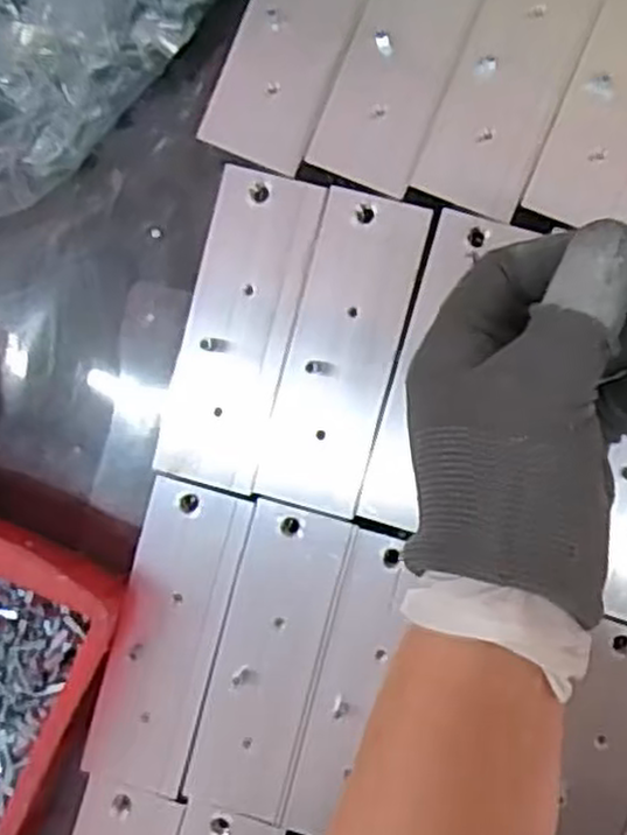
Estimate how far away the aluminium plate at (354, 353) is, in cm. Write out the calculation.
Edges: (382, 197), (302, 507)
Actual size ≈ 12.5 cm
Apparent size = sqrt((382 - 302)^2 + (507 - 197)^2) = 320 px
Focal length ≈ 870 px
Distance from the camera = focal length * actual size / apparent size = 870 * 12.5 / 320 = 34.0 cm
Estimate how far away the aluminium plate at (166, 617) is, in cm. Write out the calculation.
Edges: (205, 488), (127, 785)
Actual size ≈ 12.4 cm
Apparent size = sqrt((205 - 127)^2 + (785 - 488)^2) = 307 px
Distance from the camera = focal length * actual size / apparent size = 870 * 12.4 / 307 = 35.1 cm
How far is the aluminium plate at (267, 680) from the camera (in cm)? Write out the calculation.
Edges: (304, 511), (228, 813)
Actual size ≈ 12.5 cm
Apparent size = sqrt((304 - 228)^2 + (813 - 511)^2) = 311 px
Distance from the camera = focal length * actual size / apparent size = 870 * 12.5 / 311 = 35.0 cm
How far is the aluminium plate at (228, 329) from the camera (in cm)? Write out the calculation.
Edges: (276, 176), (198, 484)
Actual size ≈ 12.4 cm
Apparent size = sqrt((276 - 198)^2 + (484 - 176)^2) = 318 px
Distance from the camera = focal length * actual size / apparent size = 870 * 12.4 / 318 = 33.9 cm
